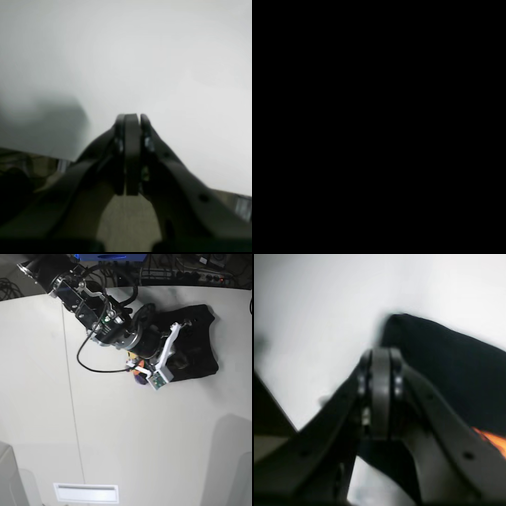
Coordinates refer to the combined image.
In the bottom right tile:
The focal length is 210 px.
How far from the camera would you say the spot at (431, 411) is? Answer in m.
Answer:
Approx. 0.074 meters
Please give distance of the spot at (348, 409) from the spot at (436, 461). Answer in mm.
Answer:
Approx. 35 millimeters
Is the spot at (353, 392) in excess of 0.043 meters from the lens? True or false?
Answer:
True
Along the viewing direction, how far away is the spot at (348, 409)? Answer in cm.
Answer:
Approx. 7.7 centimeters
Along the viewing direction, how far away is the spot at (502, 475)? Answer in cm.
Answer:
Approx. 5.0 centimeters
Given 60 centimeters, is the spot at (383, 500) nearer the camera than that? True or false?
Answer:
True
